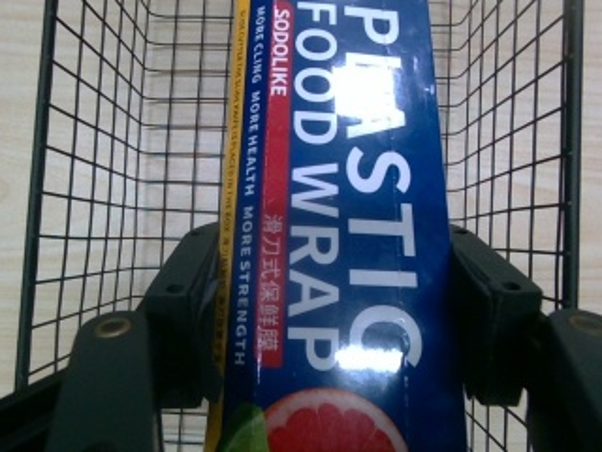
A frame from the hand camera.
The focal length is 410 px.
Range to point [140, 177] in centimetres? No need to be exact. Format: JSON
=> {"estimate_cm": 19}
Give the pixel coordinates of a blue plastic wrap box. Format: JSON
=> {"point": [348, 234]}
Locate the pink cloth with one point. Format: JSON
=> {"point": null}
